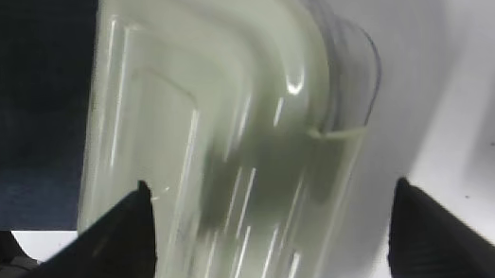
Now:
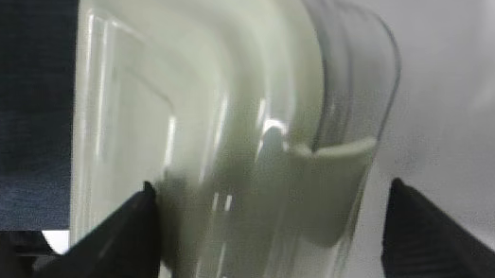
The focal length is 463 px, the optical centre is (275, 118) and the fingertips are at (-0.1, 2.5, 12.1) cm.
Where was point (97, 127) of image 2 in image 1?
[115, 122]
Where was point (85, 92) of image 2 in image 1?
[105, 90]
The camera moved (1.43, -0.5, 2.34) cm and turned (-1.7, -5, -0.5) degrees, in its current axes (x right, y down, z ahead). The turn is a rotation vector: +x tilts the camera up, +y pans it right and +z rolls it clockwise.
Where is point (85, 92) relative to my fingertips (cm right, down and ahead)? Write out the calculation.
Same point in image 1: (105, 90)
Lens distortion: small
Without the rotation = (105, 90) rotated by (1.7, 5, 0.5) degrees = (150, 76)
Parallax in x = 150 - 85 = 65 px
Pixels from centre = 150 - 275 = -125 px
Depth = (focal length * move right - pixels from centre * move ahead) / parallax = (463 * 1.43 - (-125) * 2.34) / 65 = (662.09 - (-292.5)) / 65 = 954.59 / 65 = 14.7 cm
Right of the camera = (x - centre x) * depth / focal length = (85 - 275) * 14.7 / 463 = -6.0 cm
Down from the camera = (y - centre y) * depth / focal length = (92 - 118) * 14.7 / 463 = -0.8 cm
From the fingertips = (right, down, depth) - fingertips = (-6.0, -0.8, 14.7) - (-0.1, 2.5, 12.1) = (-5.9, -3.3, 2.6) cm
Is that point where the fingertips would close? no
